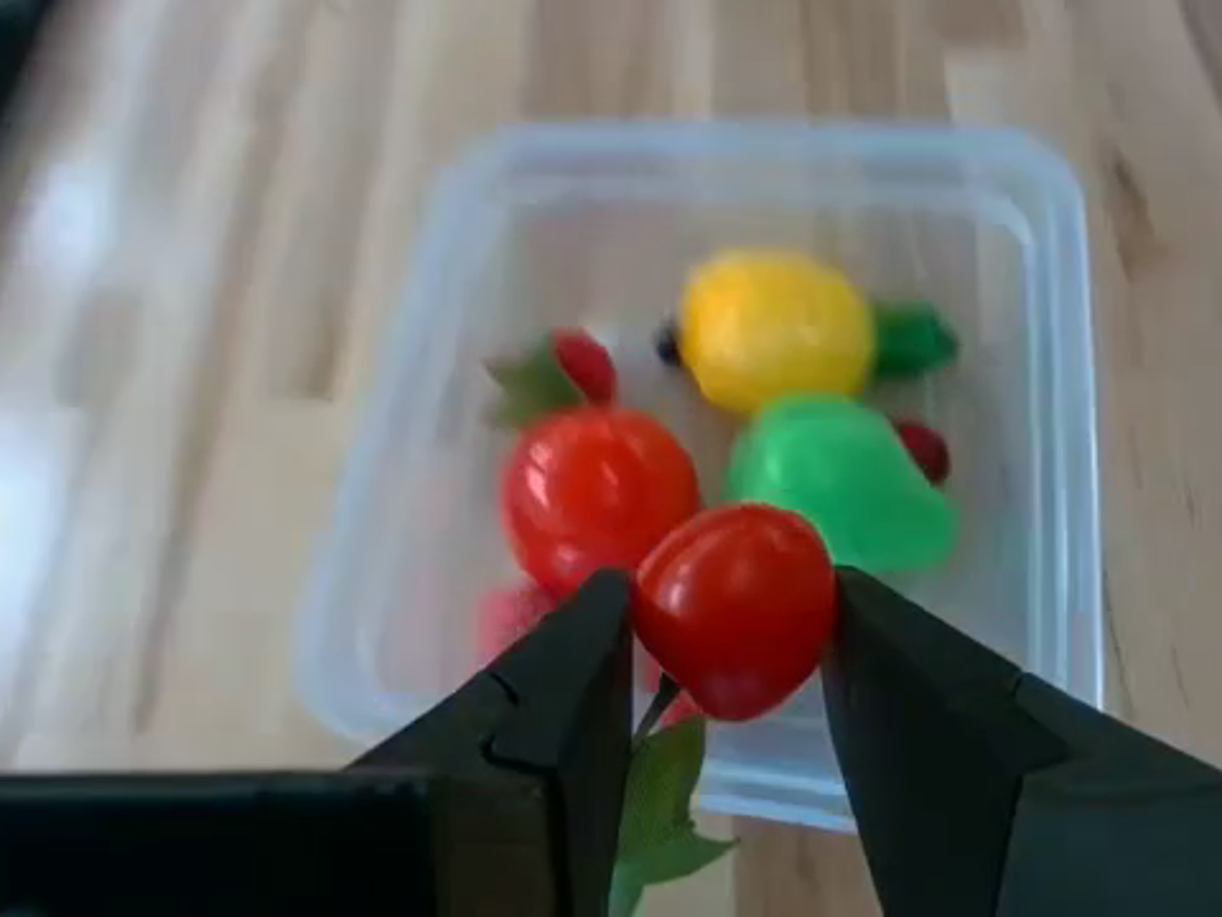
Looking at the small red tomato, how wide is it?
Close to 2.5 centimeters.
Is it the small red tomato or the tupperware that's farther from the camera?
the tupperware
